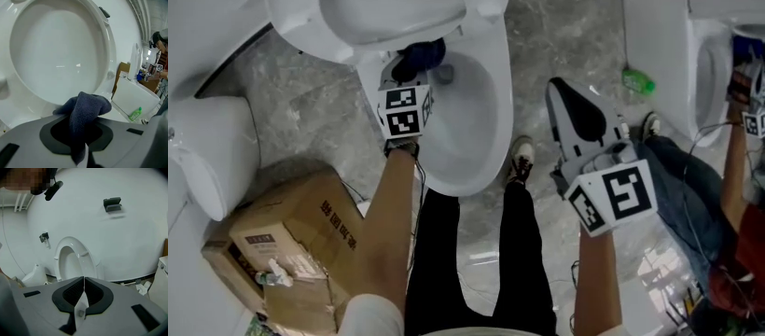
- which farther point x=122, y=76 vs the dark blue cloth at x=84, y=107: Point x=122, y=76
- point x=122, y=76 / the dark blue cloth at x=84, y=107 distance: 852 millimeters
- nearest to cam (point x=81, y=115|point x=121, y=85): Point x=81, y=115
